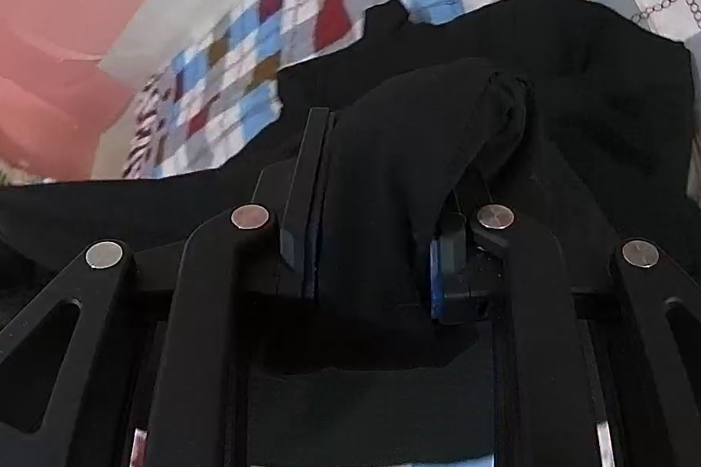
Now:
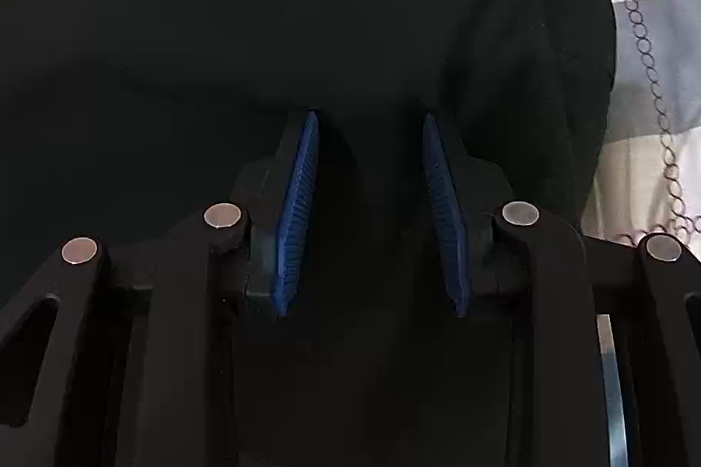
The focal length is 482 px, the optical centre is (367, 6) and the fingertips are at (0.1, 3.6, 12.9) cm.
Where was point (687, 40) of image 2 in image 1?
out of view
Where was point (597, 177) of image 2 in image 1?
[698, 150]
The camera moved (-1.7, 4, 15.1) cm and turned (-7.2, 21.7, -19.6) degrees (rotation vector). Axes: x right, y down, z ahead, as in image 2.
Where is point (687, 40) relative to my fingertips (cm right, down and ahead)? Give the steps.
In image 1: out of view, so can't triangulate
Estimated depth ≈ 18.7 cm
Right of the camera ≈ 14.8 cm
Down from the camera ≈ 1.6 cm
From the fingertips = (right, down, depth) − fingertips = (14.8, 1.6, 18.7) − (0.1, 3.6, 12.9) = (14.7, -2.0, 5.8) cm
Would the fingertips close on that exact spot? no
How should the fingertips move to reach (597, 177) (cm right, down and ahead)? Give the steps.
In image 1: (698, 150)
Lens distortion: too large to triangulate
Estimated depth ≈ 16.6 cm
Right of the camera ≈ 9.1 cm
Down from the camera ≈ 6.8 cm
From the fingertips = (right, down, depth) − fingertips = (9.1, 6.8, 16.6) − (0.1, 3.6, 12.9) = (9.0, 3.2, 3.7) cm
Would the fingertips close on that exact spot? no
